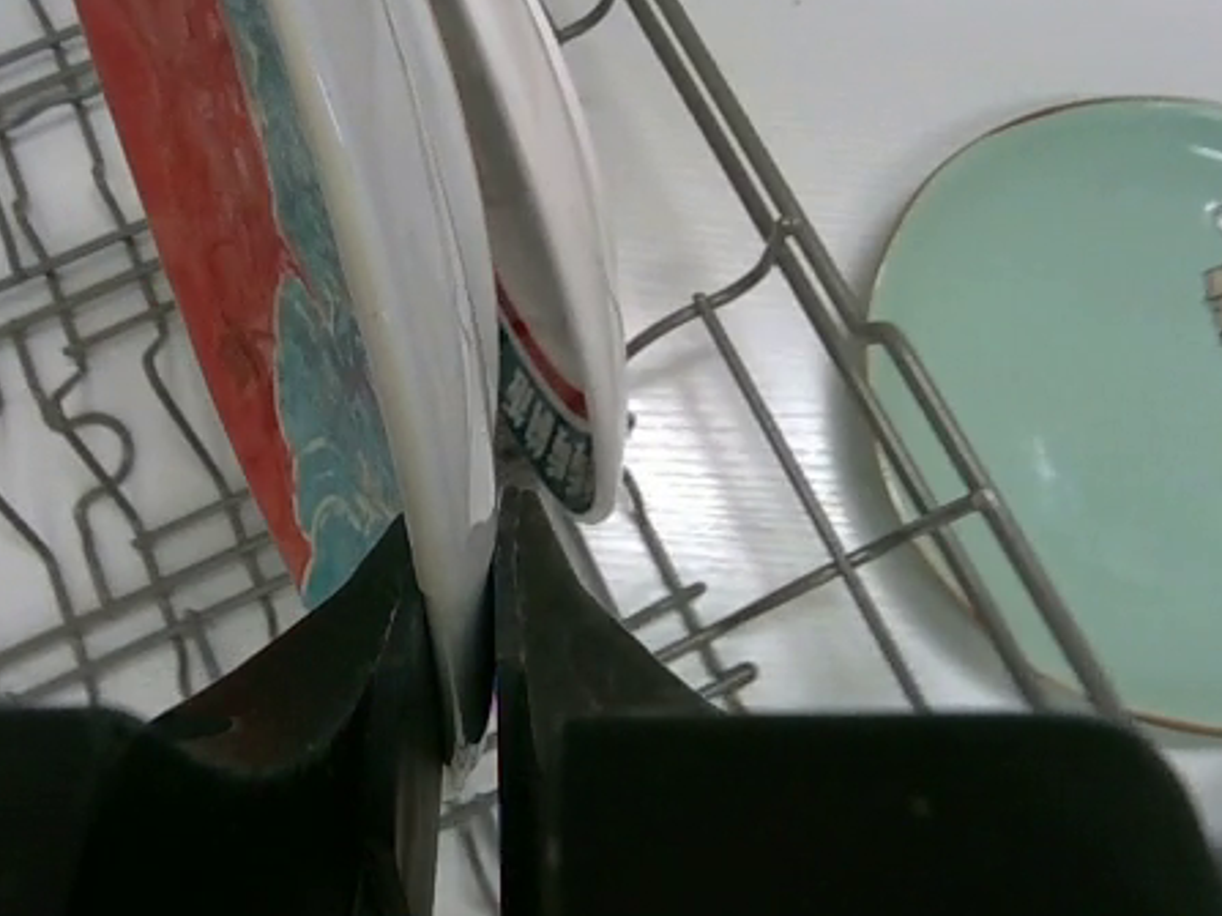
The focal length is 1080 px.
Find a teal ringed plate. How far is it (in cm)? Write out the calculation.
Pixel: (1204, 529)
Edges: (1066, 107), (1215, 735)
Span in pixels = √((1215 - 1066)² + (735 - 107)²) = 645 px
Physical span ≈ 19.6 cm
Distance from the camera = focal length · physical span / span in pixels = 1080 · 19.6 / 645 = 32.8 cm
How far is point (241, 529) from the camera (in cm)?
33.4
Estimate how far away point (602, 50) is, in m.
0.379
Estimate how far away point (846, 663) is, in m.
0.316
